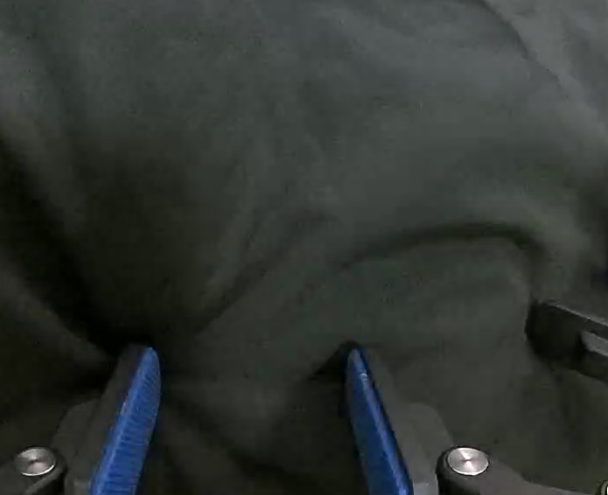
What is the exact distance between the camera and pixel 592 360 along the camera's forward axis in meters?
0.144

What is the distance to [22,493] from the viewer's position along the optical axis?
64 mm

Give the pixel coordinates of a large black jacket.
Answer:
(183, 40)

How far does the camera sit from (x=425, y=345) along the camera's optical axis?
15.2 centimetres

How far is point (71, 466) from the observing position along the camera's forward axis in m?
0.073

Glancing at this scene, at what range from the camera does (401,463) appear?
0.269 feet

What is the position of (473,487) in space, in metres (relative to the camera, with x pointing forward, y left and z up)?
(0.073, -0.026, -0.036)

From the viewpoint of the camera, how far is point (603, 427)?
0.175 meters

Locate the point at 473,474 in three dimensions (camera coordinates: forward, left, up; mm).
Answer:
(76, -27, -35)

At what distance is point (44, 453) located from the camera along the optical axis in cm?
7.3

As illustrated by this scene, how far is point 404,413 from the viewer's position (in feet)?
0.312
